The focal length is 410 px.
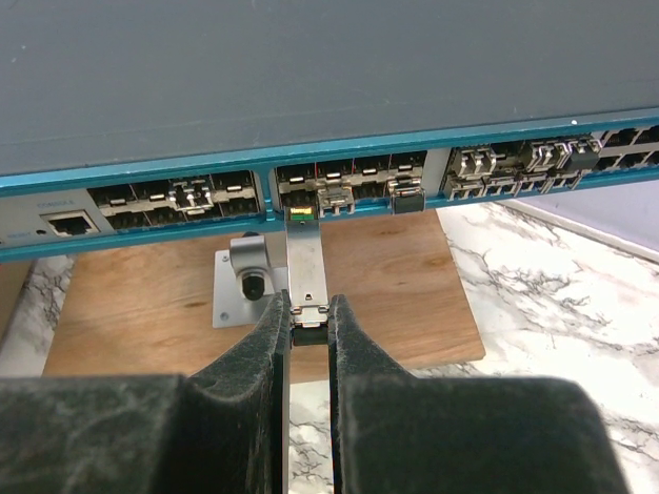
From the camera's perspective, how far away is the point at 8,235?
157 millimetres

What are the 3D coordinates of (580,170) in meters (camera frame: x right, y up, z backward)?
(0.102, 0.031, -0.166)

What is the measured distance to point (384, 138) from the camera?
148mm

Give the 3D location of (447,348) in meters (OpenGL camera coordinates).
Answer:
(0.117, -0.100, -0.405)

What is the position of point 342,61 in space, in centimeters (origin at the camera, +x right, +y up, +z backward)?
(0.6, 7.8, -17.4)

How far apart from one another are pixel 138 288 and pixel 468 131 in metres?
0.422

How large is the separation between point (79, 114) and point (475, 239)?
44.1 centimetres

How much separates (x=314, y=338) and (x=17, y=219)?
118mm

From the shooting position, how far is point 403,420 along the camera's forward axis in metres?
0.032

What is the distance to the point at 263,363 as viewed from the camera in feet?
0.284

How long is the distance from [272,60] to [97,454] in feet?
0.564

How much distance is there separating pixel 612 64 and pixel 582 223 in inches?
15.19

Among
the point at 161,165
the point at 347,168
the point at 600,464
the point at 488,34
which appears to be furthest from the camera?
the point at 488,34

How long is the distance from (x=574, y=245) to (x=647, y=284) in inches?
3.33

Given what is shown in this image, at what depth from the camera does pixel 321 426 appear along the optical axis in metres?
0.380

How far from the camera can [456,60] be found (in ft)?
0.571

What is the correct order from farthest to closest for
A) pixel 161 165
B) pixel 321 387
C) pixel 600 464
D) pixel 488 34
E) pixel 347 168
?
pixel 321 387 → pixel 488 34 → pixel 347 168 → pixel 161 165 → pixel 600 464

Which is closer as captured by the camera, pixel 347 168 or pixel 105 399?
pixel 105 399

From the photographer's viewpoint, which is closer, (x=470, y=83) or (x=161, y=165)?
(x=161, y=165)

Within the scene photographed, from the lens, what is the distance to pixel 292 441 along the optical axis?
0.099 metres

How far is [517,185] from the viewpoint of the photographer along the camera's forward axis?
17.0 centimetres

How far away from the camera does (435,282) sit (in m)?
0.450

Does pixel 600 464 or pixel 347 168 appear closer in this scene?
pixel 600 464
